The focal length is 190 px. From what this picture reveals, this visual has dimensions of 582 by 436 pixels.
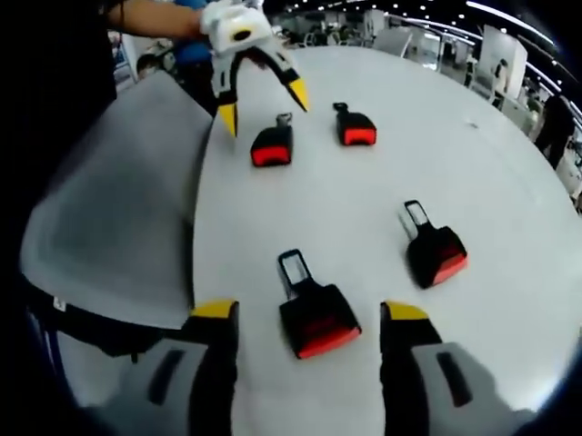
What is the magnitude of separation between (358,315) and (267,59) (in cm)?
31.8

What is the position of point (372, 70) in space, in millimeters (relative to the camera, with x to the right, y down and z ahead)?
(276, -574, 529)

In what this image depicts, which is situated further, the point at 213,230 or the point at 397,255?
the point at 213,230

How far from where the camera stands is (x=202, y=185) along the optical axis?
0.244 m

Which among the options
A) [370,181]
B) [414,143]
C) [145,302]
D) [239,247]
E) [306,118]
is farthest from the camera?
[306,118]

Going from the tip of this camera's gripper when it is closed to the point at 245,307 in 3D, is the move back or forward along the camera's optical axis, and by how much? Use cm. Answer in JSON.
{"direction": "forward", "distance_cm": 2.7}

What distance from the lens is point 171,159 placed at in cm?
23.2

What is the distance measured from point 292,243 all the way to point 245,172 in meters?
0.127

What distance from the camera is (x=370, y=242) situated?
174 mm

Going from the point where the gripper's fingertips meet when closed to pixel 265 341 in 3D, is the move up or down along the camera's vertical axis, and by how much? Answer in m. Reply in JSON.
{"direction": "down", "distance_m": 0.038}

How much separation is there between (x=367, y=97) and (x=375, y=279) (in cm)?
40.4

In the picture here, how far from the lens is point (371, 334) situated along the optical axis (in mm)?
128

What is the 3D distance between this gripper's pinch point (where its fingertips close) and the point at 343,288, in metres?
0.043

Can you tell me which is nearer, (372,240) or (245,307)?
(245,307)

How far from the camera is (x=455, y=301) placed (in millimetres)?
127

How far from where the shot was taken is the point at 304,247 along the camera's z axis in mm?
178

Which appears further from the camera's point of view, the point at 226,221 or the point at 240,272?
the point at 226,221

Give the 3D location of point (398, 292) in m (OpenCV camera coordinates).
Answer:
(0.086, 0.064, 0.144)

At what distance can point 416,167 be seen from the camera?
0.222m

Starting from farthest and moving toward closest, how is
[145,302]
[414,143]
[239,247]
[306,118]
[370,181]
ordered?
[306,118] > [414,143] > [370,181] > [239,247] > [145,302]

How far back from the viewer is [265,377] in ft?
0.382

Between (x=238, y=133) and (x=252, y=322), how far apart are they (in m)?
0.304

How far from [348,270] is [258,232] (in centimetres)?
9.6

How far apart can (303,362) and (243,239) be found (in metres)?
0.131

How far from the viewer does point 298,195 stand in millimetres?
213

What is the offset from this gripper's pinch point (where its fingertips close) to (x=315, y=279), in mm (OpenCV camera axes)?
(9, -11, 36)

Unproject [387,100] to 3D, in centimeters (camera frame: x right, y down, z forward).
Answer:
(20.4, -28.0, 35.0)
